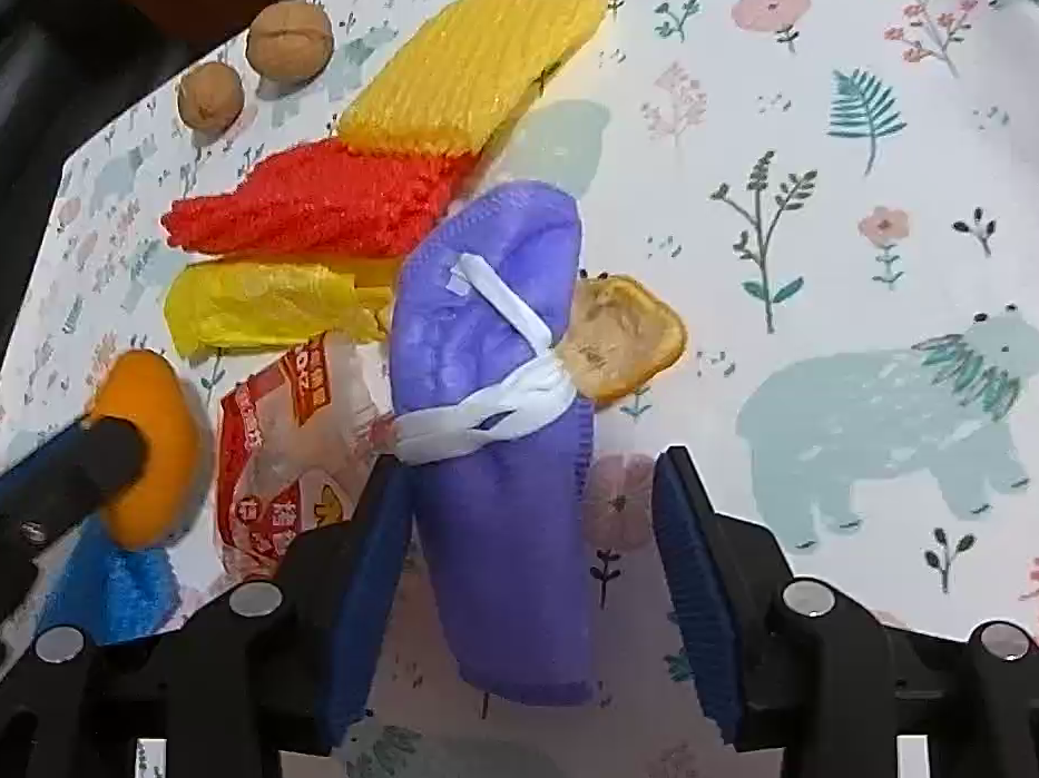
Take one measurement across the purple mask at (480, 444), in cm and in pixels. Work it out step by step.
True size ≈ 3.6 cm
Edge pixels: (391, 446), (592, 442)
Size in the image = √((592 - 391)² + (446 - 442)²) = 201 px
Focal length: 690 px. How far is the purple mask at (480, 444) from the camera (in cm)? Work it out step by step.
Distance from the camera = focal length × true size / size in the image = 690 × 3.6 / 201 = 12.4 cm
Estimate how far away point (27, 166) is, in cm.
105.2
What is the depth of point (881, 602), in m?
0.102
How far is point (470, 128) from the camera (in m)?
0.173
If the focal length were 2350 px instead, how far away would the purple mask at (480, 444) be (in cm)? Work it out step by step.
Distance from the camera = focal length × true size / size in the image = 2350 × 3.6 / 201 = 42.1 cm
